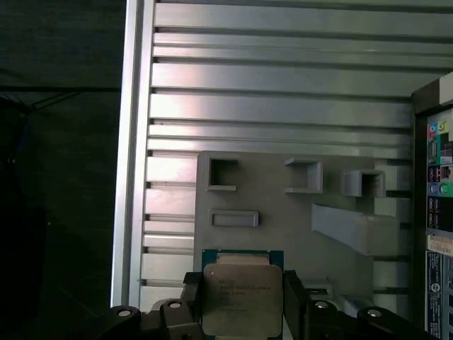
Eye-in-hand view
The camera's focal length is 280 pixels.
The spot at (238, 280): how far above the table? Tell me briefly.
It's 196 millimetres up.
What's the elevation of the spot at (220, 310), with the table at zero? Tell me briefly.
It's 196 millimetres up.
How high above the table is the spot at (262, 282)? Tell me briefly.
It's 196 millimetres up.
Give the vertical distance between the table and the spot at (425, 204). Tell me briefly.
Its height is 16 millimetres.
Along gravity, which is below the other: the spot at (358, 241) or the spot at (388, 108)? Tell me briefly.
The spot at (388, 108) is lower.
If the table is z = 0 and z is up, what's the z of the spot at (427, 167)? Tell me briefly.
Its height is 17 millimetres.
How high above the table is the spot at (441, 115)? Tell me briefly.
It's 39 millimetres up.
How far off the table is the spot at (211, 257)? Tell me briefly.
It's 180 millimetres up.
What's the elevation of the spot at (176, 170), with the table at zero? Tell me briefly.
It's 0 millimetres up.
